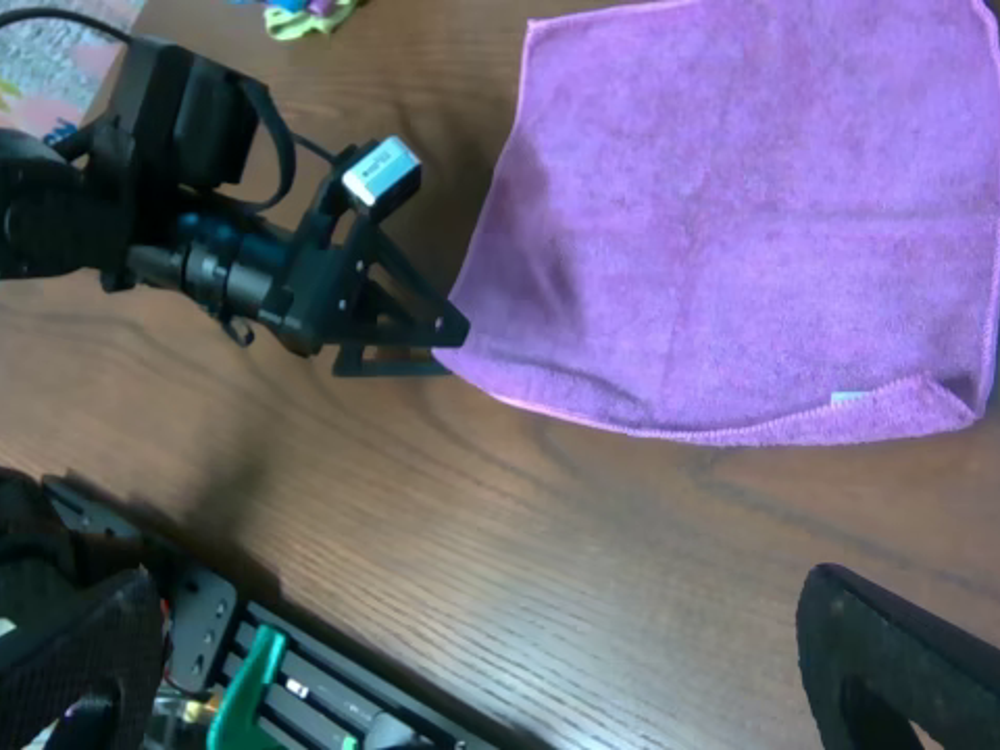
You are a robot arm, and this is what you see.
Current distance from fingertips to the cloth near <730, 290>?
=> About 31.3 centimeters from the cloth near <730, 290>.
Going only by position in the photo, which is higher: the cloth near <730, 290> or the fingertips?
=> In the photo, the cloth near <730, 290> appears higher than the fingertips.
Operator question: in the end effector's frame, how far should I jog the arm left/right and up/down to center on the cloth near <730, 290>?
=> It's 13.8 centimeters to the right and 4.0 centimeters down.
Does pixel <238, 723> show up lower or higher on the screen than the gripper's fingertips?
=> In the image, pixel <238, 723> appears lower than the gripper's fingertips.
